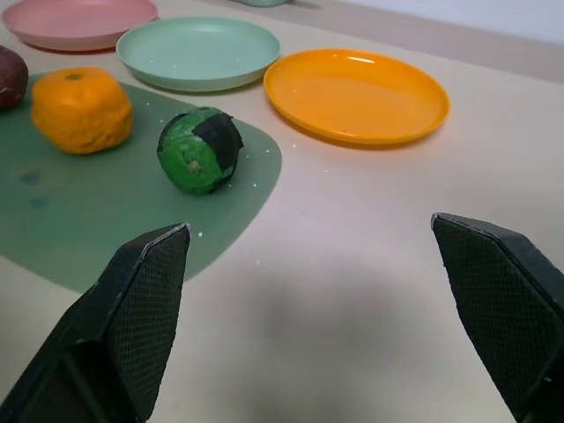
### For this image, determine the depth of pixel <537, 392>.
6.2 cm

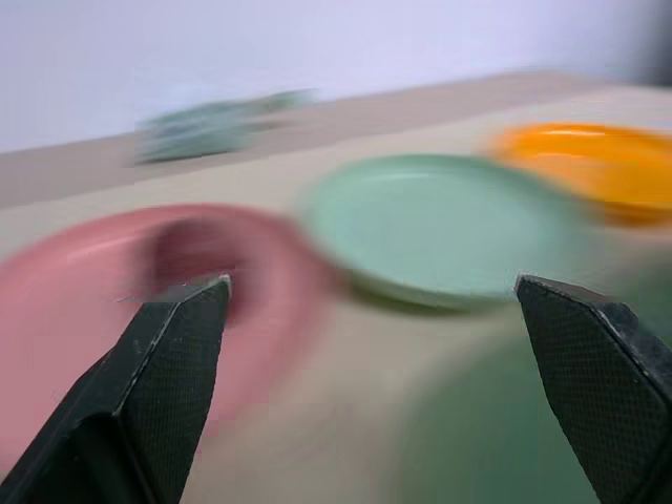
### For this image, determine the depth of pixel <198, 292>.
8.2 cm

